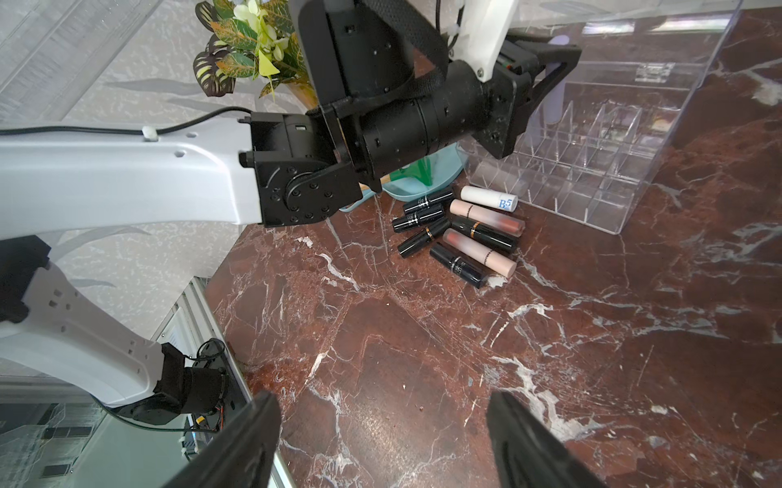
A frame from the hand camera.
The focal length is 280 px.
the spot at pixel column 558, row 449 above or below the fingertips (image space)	below
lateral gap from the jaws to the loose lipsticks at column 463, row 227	right by 0.10 m
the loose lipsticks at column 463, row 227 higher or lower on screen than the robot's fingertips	higher
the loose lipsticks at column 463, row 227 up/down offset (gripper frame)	down by 0.05 m
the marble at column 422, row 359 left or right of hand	right
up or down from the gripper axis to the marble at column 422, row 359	down
